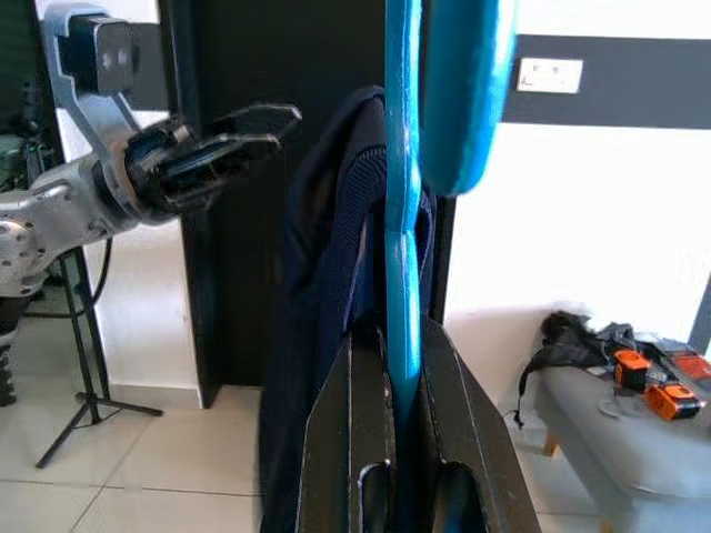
The spot at column 694, row 358 — depth? I need it in mm. Digits only. 1215
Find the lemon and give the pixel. Not in frame
Do you have the grey bench in sight? Reply YES or NO. YES
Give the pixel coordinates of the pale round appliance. Not found
